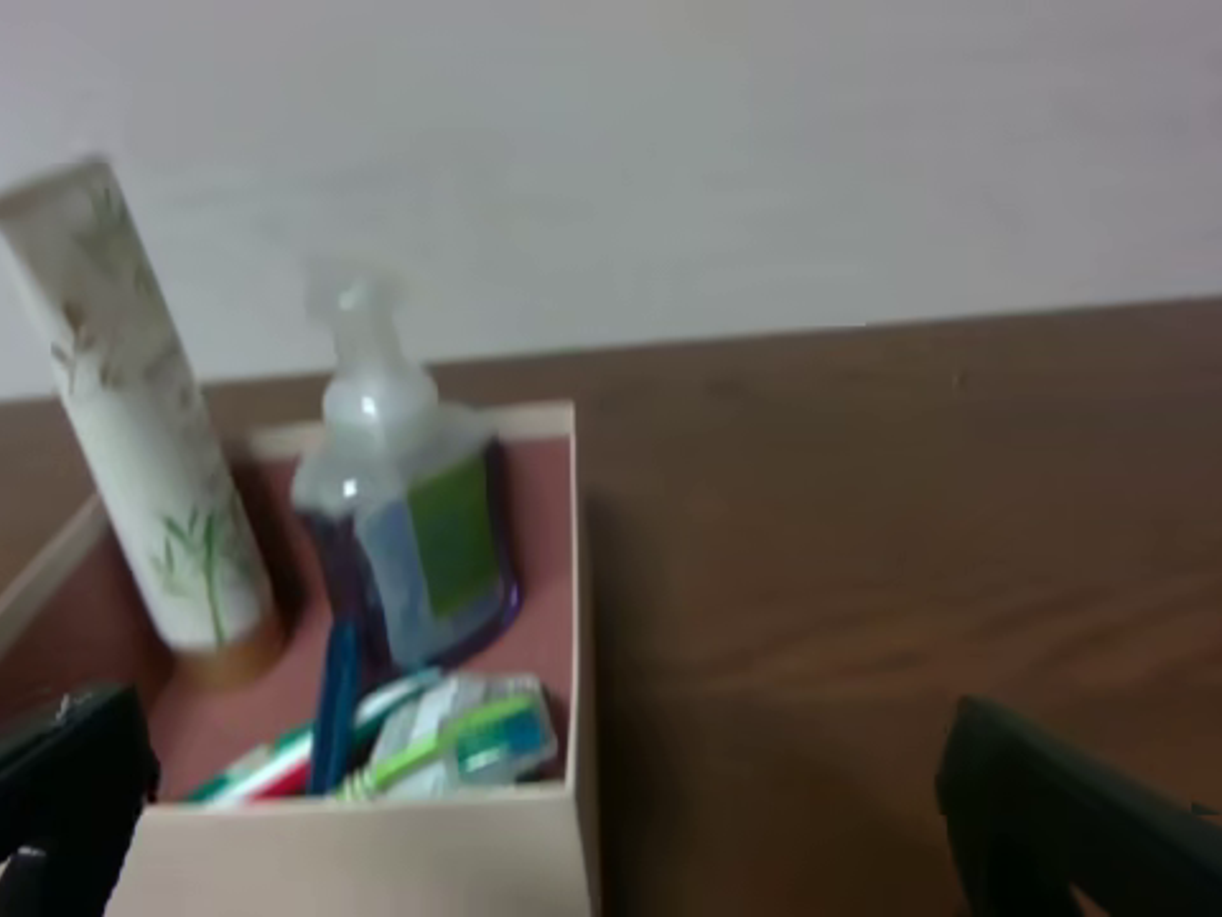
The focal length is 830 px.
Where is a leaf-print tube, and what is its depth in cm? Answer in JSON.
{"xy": [62, 217], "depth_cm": 26.2}
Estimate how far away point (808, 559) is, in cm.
37.9
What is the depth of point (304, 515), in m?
0.295
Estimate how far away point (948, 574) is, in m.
0.359
